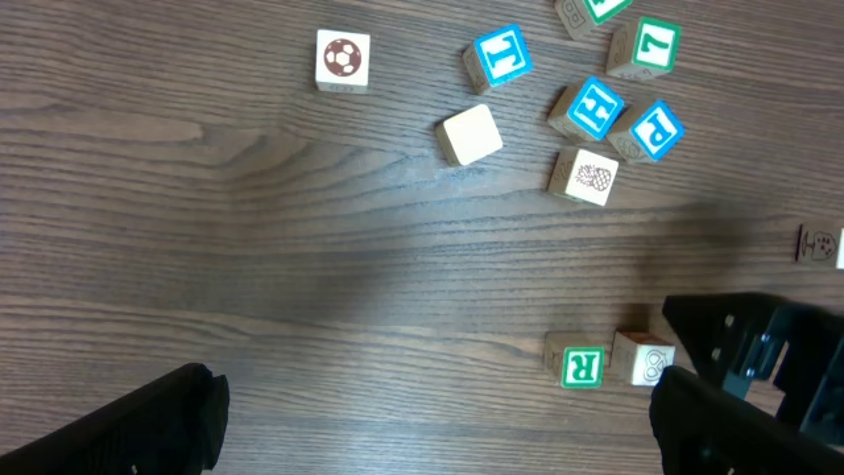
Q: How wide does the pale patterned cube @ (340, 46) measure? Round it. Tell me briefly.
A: In reality, the pale patterned cube @ (340, 46) is 3 centimetres wide.
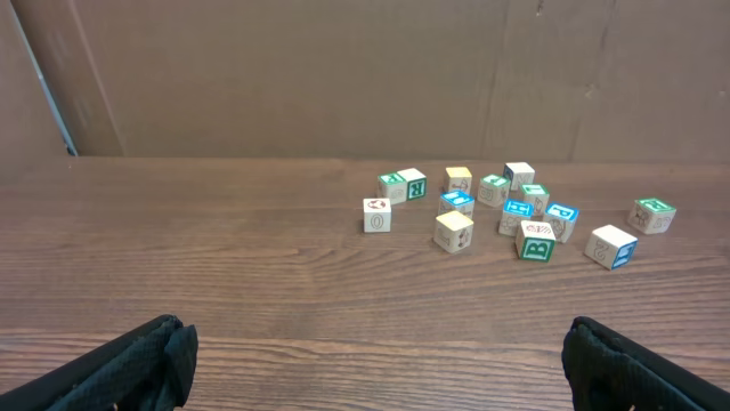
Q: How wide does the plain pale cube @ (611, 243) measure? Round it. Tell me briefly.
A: In reality, the plain pale cube @ (611, 243) is 4 centimetres wide.
